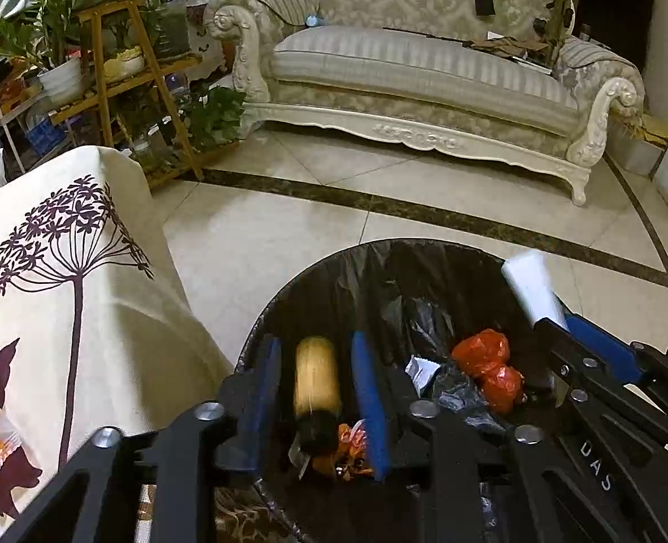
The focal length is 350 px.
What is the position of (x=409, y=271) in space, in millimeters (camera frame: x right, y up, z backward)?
(68, 0, -307)

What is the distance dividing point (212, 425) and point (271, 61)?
1430 mm

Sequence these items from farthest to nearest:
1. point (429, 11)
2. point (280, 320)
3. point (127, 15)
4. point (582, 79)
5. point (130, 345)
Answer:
point (429, 11)
point (582, 79)
point (127, 15)
point (280, 320)
point (130, 345)

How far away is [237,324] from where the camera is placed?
863 millimetres

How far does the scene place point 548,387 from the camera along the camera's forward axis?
0.25 m

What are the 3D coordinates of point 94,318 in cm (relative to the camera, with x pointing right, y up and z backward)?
(-12.0, -2.5, -14.3)

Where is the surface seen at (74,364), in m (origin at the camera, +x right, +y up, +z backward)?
(-0.121, -0.045, -0.125)

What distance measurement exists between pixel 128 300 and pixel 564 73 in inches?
67.44

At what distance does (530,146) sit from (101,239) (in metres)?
1.47

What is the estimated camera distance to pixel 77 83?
2.386 ft

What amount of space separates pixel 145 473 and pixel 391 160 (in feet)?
4.75

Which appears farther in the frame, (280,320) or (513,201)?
(513,201)

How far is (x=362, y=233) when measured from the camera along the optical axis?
110.5 centimetres

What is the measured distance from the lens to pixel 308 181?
1.28 meters

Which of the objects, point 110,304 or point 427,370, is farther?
point 427,370

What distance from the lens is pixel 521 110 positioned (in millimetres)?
1063

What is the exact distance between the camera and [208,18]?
1.10m

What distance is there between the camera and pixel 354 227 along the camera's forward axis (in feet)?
3.68

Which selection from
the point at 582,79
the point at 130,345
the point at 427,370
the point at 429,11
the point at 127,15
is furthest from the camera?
the point at 429,11

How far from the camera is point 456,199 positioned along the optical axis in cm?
124.4

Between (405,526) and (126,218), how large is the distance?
326 millimetres

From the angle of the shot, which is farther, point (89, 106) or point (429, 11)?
point (429, 11)

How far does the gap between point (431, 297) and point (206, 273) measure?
79.9 cm
